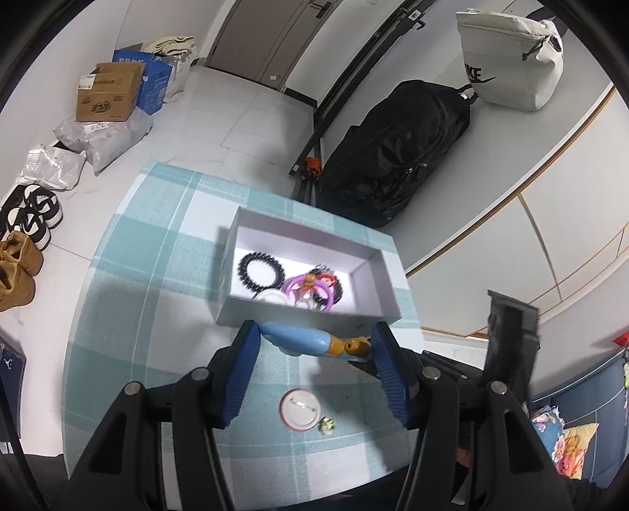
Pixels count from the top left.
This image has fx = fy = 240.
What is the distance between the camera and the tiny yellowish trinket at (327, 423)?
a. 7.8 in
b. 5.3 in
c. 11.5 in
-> a
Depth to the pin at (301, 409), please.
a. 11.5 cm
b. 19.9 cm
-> b
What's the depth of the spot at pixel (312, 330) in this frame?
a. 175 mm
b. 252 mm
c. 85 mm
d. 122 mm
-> d
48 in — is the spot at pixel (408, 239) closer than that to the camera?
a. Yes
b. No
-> a
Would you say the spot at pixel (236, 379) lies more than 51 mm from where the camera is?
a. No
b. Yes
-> b
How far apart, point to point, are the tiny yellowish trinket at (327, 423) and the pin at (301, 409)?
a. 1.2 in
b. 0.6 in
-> a
